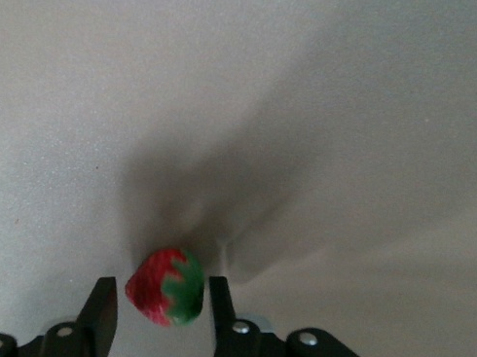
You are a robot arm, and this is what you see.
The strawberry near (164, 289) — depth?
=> ~15.0 cm
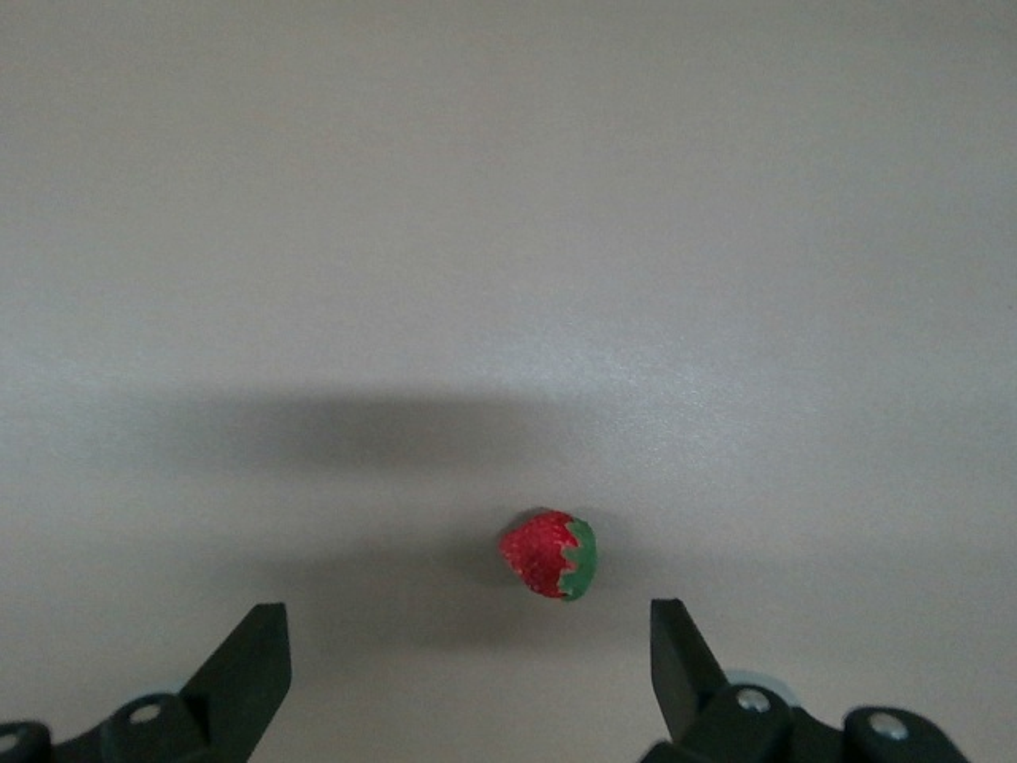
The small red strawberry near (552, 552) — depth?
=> ~22.6 cm
